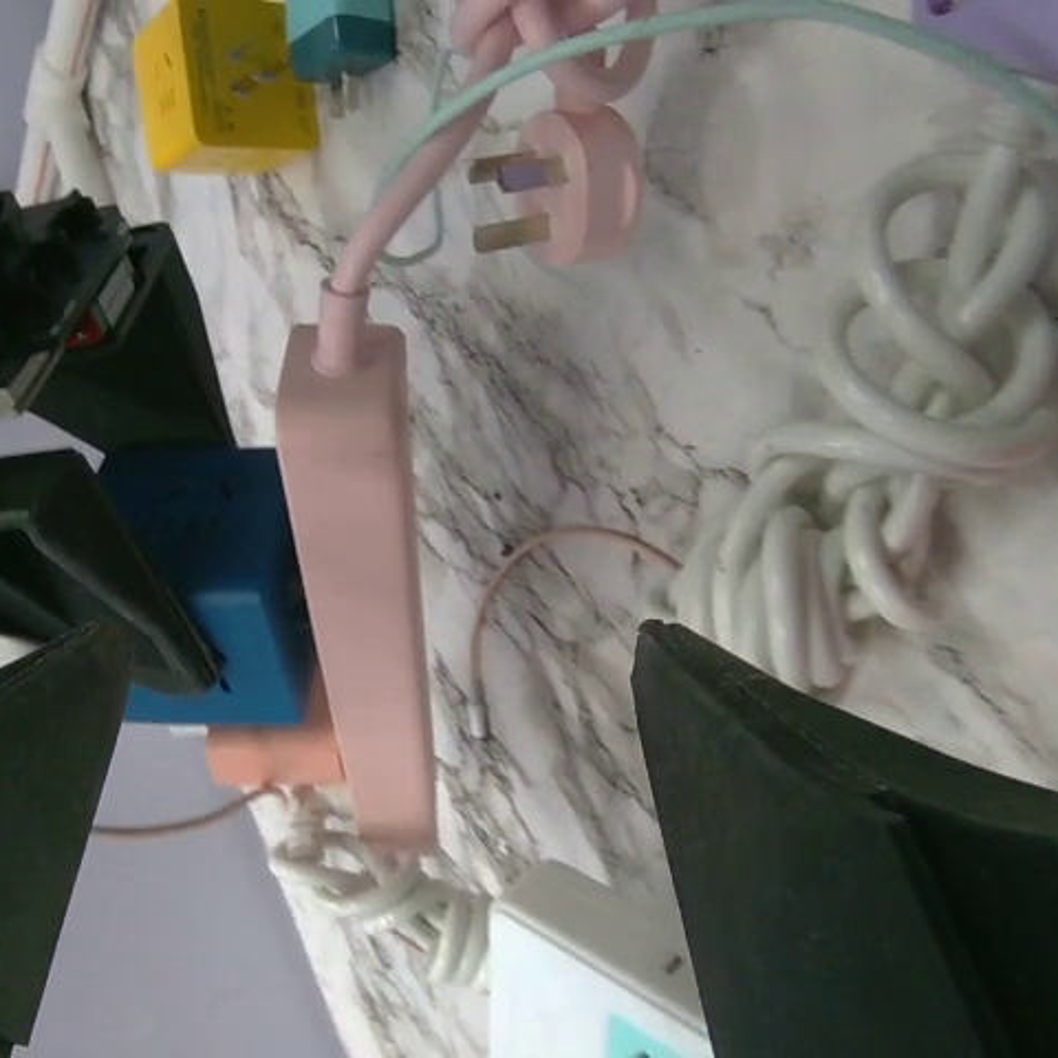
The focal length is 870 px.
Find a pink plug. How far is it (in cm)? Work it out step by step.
Pixel: (571, 177)
Endpoints: (551, 112), (561, 266)
Apparent size = √((561 - 551)² + (266 - 112)²) = 154 px
Actual size ≈ 3.9 cm
Depth = focal length × actual size / apparent size = 870 × 3.9 / 154 = 22.0 cm
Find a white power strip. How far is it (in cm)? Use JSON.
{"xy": [589, 968], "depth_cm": 20.2}
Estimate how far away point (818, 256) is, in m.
0.22
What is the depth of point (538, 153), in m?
0.22
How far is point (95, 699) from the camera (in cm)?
13.7
